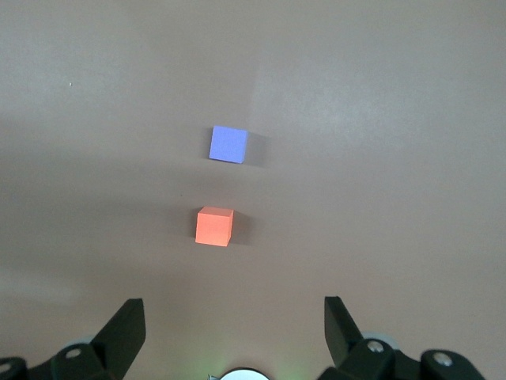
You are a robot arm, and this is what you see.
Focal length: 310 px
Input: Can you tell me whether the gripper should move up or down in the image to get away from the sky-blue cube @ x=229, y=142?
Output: down
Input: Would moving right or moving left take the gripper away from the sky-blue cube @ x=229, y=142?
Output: right
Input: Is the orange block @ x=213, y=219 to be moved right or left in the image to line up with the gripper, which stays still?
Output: right
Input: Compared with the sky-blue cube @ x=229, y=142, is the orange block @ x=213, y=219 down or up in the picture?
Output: down
